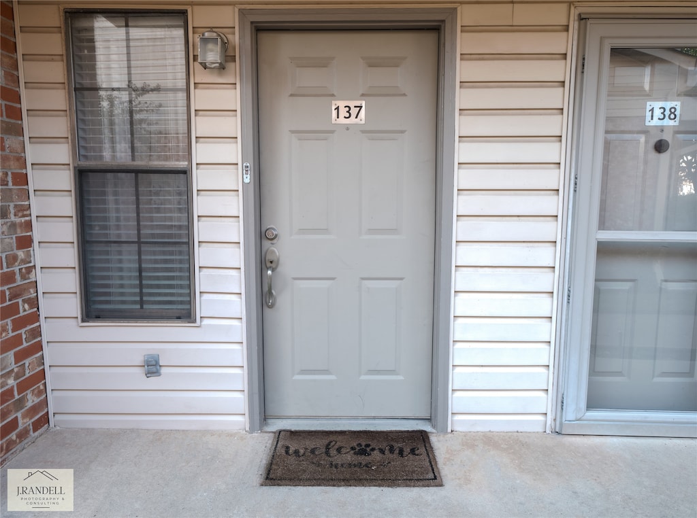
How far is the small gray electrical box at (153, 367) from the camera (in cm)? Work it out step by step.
Opposite edges: (152, 353), (152, 377)
Physical size ~ 12.4 cm
Apparent size = 377 - 353 = 24 px
Focal length ~ 470 px
Depth = focal length * physical size / apparent size = 470 * 12.4 / 24 = 242.8 cm
